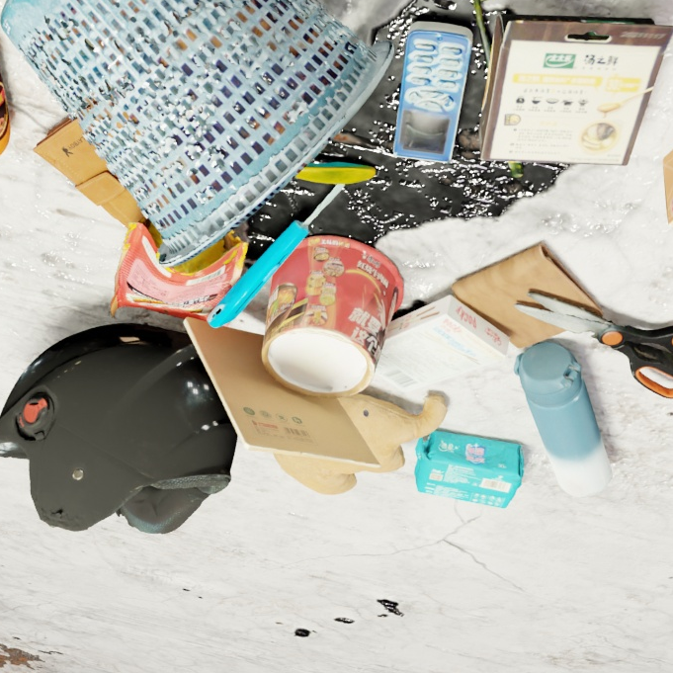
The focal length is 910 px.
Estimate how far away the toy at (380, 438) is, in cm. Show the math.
Edge pixels: (320, 494), (436, 391)
True span ≈ 18.2 cm
Span in the image = √((436 − 320)² + (494 − 391)²) = 155 px
Depth = focal length × true span / span in the image = 910 × 18.2 / 155 = 106.9 cm
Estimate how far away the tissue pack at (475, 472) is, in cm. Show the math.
Edge pixels: (416, 457), (522, 475)
True span ≈ 13.1 cm
Span in the image = √((522 − 416)² + (475 − 457)²) = 108 px
Depth = focal length × true span / span in the image = 910 × 13.1 / 108 = 110.4 cm
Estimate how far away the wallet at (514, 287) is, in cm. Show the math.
Edge pixels: (450, 288), (601, 311)
True span ≈ 14.7 cm
Span in the image = √((601 − 450)² + (311 − 288)²) = 153 px
Depth = focal length × true span / span in the image = 910 × 14.7 / 153 = 87.4 cm
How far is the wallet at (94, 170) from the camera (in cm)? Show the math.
Edge pixels: (49, 131), (147, 222)
True span ≈ 12.1 cm
Span in the image = √((147 − 49)² + (222 − 131)²) = 134 px
Depth = focal length × true span / span in the image = 910 × 12.1 / 134 = 82.2 cm
